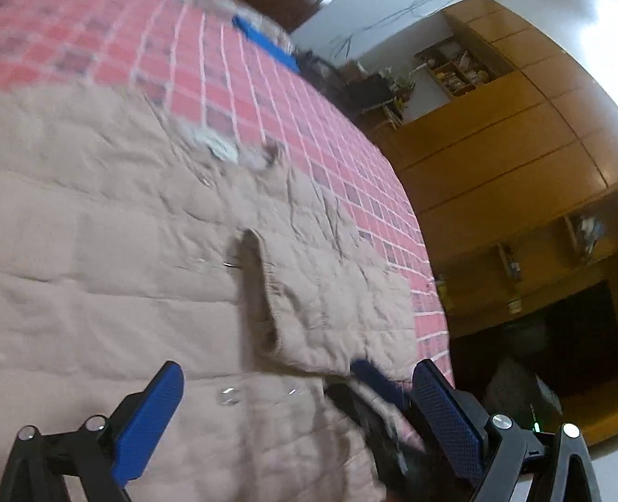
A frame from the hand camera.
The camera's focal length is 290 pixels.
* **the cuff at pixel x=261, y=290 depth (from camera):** 24 cm
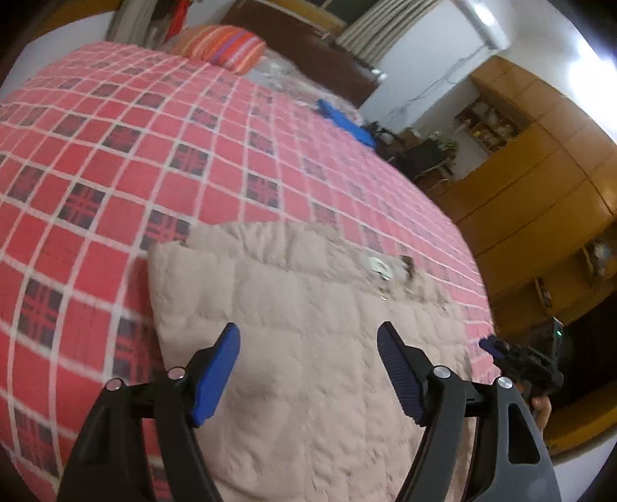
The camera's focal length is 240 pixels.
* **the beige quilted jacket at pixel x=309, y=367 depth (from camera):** 19 cm
